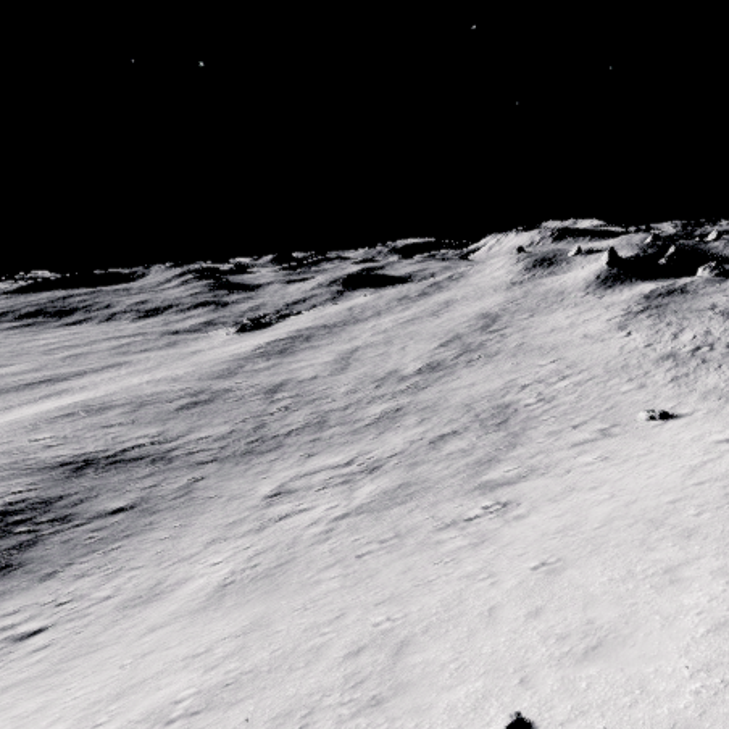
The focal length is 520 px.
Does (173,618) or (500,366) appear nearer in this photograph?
(173,618)

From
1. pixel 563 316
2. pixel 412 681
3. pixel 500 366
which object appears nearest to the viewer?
pixel 412 681

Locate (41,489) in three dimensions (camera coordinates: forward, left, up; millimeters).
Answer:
(32389, 18421, -7239)

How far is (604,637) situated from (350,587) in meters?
7.91

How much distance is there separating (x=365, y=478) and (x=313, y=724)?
18.2 metres

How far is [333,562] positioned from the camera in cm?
1818

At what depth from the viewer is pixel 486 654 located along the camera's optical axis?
10.4 m

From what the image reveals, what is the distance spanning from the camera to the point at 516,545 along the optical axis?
603 inches

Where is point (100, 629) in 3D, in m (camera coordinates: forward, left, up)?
(17.93, 8.36, -8.57)

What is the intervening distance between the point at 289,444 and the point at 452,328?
36.6 meters

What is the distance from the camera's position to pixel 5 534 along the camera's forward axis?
2700 centimetres

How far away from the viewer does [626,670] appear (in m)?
8.52

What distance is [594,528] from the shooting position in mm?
14947

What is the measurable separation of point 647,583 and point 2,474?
1484 inches

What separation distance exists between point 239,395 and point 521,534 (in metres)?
40.3

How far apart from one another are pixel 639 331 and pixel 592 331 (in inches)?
194

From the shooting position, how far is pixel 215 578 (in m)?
19.8

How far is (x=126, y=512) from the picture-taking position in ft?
93.3

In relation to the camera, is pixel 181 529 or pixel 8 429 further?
pixel 8 429

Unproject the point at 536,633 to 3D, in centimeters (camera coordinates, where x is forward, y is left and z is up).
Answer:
(1054, -363, -563)

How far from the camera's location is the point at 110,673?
14769mm

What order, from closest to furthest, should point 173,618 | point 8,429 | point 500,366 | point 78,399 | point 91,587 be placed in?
point 173,618 < point 91,587 < point 500,366 < point 8,429 < point 78,399
